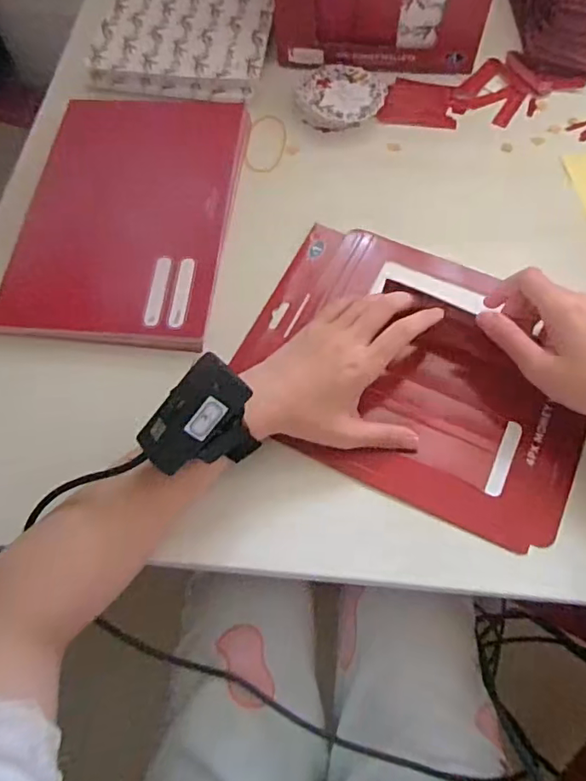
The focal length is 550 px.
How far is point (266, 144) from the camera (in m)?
0.521
